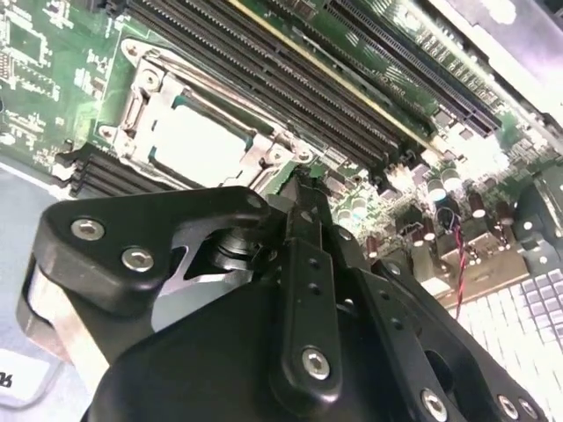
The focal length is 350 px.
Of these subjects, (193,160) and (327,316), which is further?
(193,160)

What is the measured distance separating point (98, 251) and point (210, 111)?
0.373 ft

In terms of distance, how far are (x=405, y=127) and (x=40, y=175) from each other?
0.222 m

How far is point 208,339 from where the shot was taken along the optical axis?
2.56 inches

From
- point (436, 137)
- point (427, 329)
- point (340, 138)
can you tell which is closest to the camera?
point (427, 329)

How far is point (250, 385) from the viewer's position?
6.0 cm

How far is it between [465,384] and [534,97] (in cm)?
6.8

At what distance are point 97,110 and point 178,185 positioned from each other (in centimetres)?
5.8

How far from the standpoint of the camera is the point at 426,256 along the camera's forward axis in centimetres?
20.8

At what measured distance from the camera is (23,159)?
21.8 cm

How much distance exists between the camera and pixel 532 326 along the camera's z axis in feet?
0.518

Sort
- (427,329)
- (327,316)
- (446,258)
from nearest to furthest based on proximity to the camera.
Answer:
(327,316) → (427,329) → (446,258)

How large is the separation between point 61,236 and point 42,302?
0.060 feet

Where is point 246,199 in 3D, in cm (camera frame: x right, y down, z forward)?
(-1.0, -0.3, 10.8)

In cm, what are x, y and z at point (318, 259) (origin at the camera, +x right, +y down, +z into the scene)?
(1.0, 1.3, 9.3)

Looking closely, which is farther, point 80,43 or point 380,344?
point 80,43

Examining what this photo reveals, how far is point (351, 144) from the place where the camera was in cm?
17.0

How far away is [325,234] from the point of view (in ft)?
0.406

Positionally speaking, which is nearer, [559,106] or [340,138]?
[559,106]

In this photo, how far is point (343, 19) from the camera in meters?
0.125

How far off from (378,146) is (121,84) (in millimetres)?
128

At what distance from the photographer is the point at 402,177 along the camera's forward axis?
0.161 meters

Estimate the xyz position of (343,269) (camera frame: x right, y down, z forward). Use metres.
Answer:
(0.019, 0.018, 0.103)
